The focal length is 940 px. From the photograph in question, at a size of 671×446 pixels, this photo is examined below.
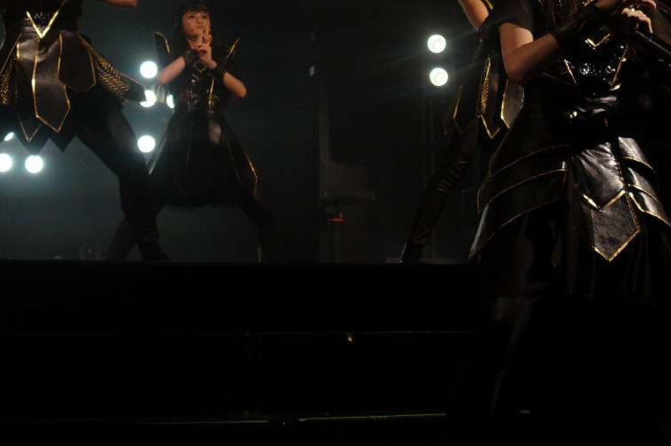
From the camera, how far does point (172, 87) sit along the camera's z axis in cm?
651

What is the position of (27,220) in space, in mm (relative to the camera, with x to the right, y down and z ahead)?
(-3064, -28, 9395)

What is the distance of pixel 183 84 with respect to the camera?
21.1 feet

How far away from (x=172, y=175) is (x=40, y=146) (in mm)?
2270

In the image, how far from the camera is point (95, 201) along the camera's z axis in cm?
962

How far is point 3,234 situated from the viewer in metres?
9.27

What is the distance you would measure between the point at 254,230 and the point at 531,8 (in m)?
7.48

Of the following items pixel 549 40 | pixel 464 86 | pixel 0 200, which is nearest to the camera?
pixel 549 40

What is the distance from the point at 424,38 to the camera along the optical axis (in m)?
9.94

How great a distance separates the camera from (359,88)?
992 centimetres

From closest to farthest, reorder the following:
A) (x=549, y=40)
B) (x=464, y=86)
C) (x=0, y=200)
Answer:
(x=549, y=40)
(x=464, y=86)
(x=0, y=200)

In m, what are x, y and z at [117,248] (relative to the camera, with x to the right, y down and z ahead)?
(-1.32, 0.15, 5.73)

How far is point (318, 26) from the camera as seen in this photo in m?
9.93

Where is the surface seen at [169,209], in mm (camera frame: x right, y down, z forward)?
(-1696, -137, 9632)

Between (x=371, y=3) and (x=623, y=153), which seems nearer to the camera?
(x=623, y=153)

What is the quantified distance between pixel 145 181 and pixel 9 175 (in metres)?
5.51

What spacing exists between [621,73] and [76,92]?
2.29 meters

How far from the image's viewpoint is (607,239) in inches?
110

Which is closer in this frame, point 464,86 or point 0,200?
point 464,86

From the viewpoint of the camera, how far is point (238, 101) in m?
10.1

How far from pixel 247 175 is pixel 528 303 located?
3.72 meters

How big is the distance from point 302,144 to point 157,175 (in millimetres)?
3932

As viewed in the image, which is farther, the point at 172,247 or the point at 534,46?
the point at 172,247
